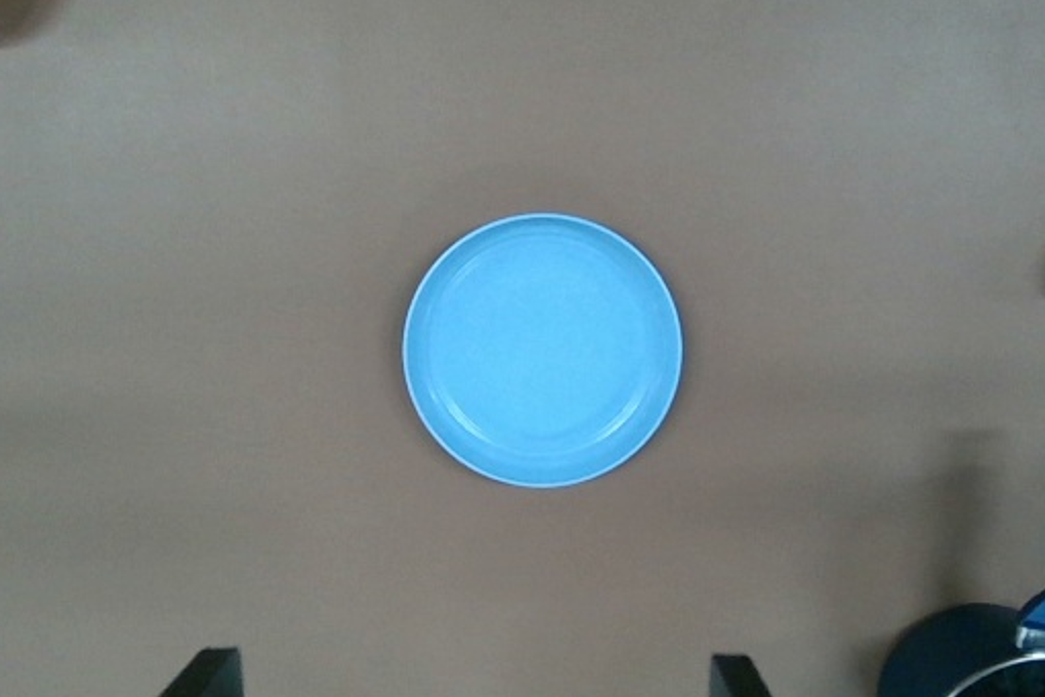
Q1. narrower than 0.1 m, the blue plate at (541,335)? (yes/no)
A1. No.

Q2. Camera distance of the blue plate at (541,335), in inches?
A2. 23 in.

